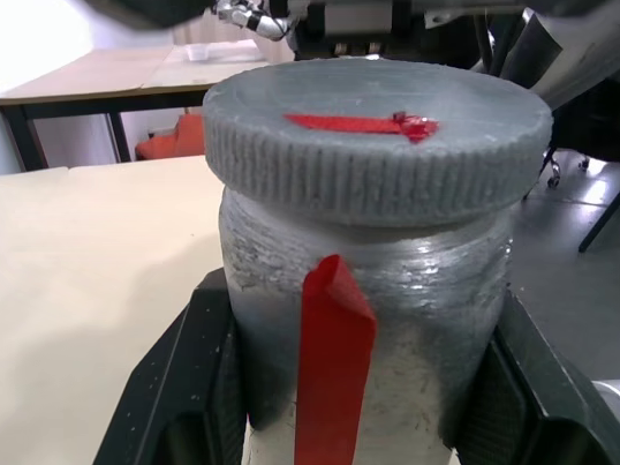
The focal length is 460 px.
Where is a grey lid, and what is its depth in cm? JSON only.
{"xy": [477, 165], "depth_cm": 5.4}
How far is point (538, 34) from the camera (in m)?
0.254
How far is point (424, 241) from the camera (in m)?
0.057
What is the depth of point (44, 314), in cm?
35.6
